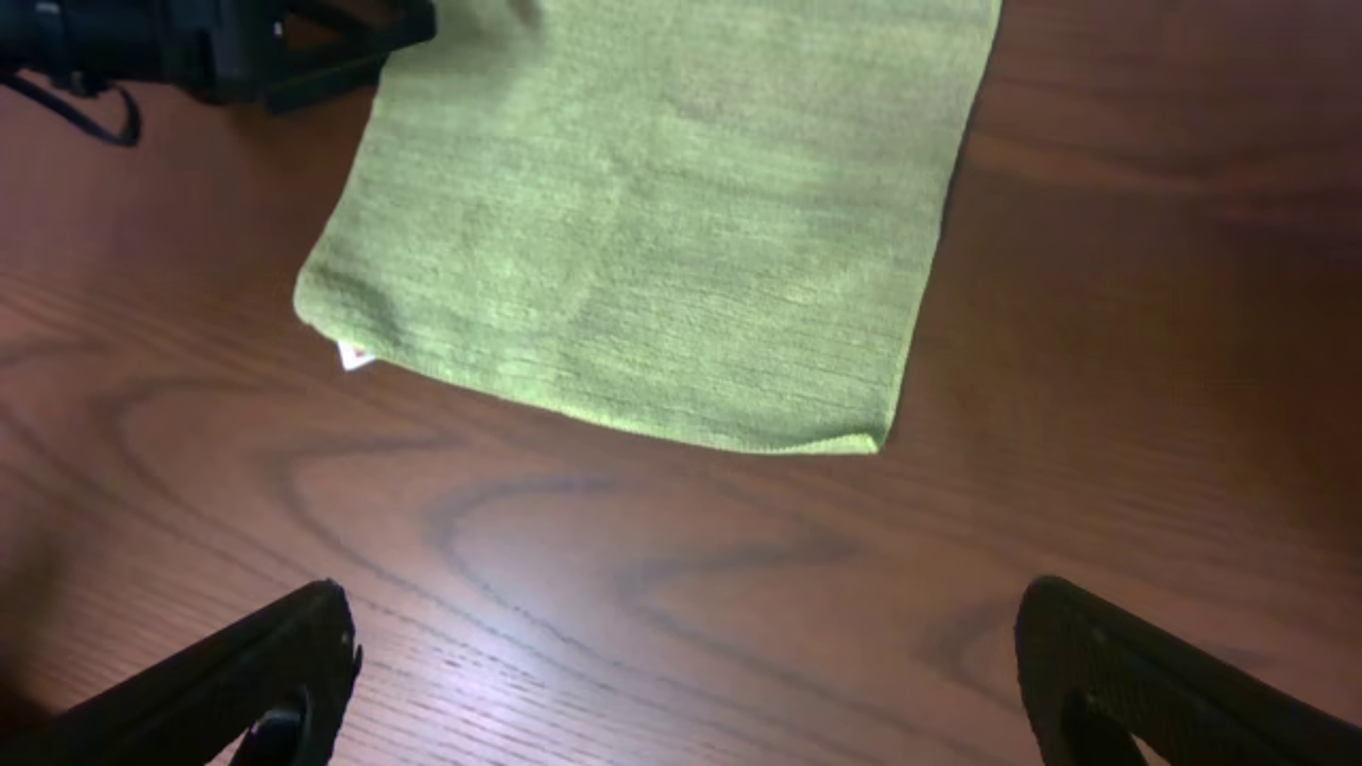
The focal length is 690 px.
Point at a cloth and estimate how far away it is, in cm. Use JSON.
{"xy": [626, 245], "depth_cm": 33.8}
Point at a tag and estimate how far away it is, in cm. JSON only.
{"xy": [356, 358], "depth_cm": 35.5}
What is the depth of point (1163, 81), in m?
0.311
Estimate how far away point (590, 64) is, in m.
0.357
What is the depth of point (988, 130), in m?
0.321
